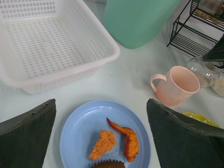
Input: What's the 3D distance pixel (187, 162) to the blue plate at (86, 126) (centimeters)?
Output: 30 cm
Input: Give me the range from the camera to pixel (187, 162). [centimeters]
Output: 8 cm
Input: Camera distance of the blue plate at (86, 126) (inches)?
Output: 14 in
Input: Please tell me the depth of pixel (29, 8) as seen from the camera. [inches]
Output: 19 in
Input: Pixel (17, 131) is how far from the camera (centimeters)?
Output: 8 cm
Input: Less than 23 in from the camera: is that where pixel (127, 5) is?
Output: yes
